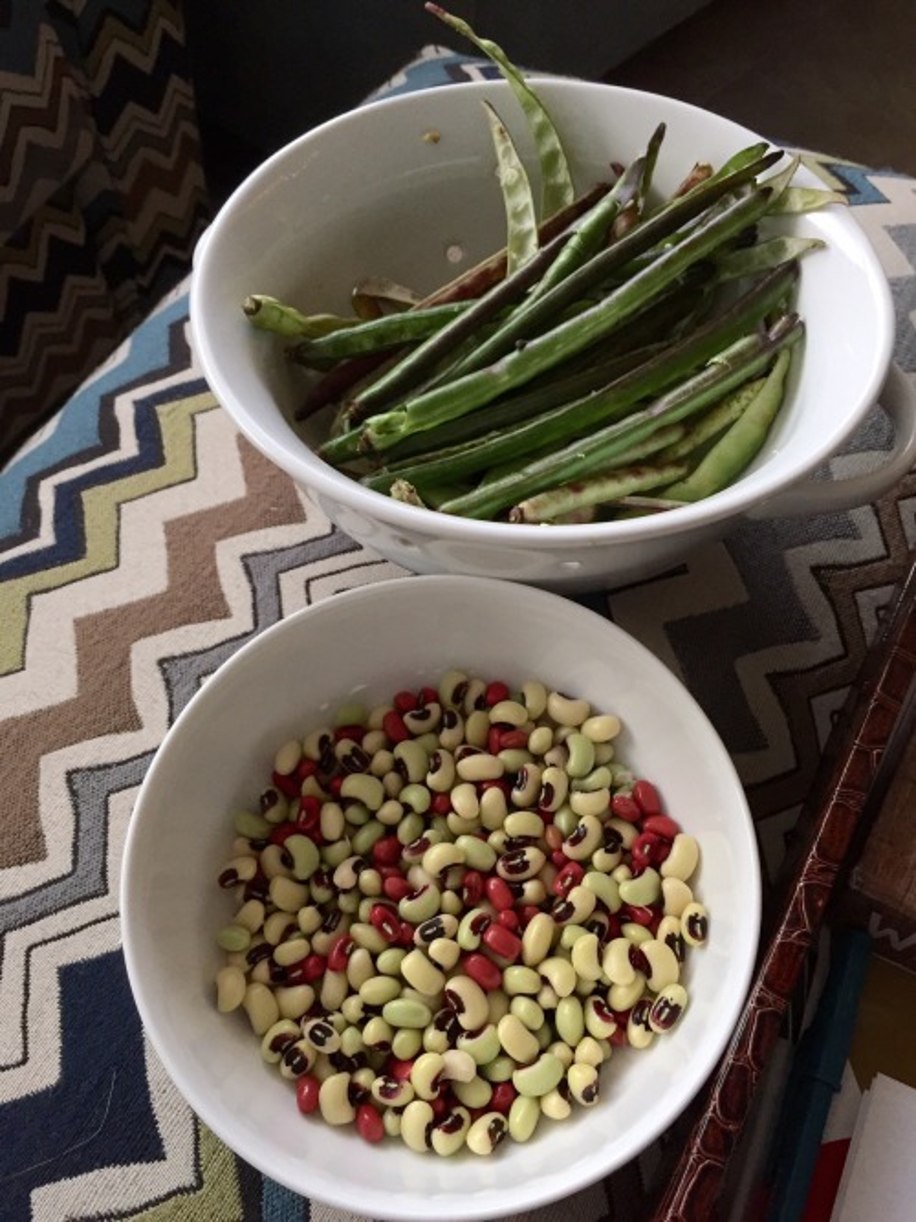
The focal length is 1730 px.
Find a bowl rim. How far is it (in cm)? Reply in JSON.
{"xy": [524, 530], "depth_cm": 50.8}
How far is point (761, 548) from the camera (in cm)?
63.5
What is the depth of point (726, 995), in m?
0.495
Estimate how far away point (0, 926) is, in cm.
57.1
